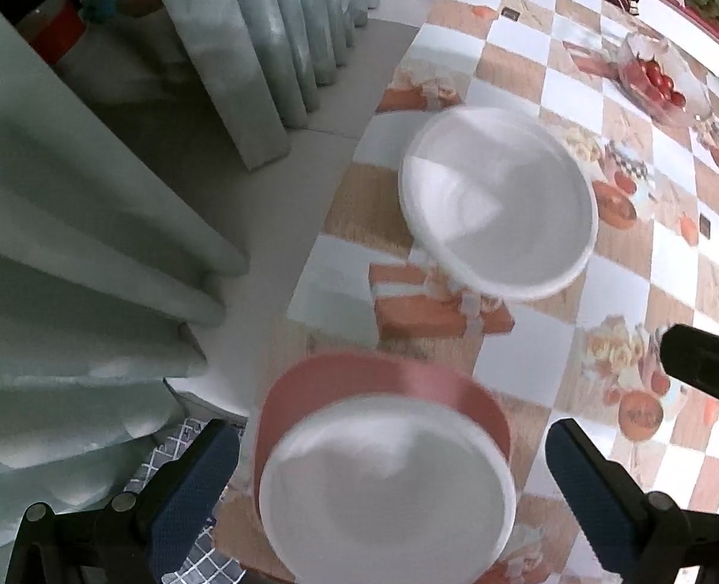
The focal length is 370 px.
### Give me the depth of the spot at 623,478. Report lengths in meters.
Approximately 0.062 meters.

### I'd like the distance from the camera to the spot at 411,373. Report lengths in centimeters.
Approximately 19.0 centimeters.

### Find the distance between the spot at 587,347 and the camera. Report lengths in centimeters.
Approximately 24.3 centimeters.

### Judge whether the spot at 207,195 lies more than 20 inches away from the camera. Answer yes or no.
Yes.

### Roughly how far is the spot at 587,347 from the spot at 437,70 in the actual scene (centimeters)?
Approximately 27.5 centimeters.

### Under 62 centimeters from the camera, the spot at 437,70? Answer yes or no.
Yes.

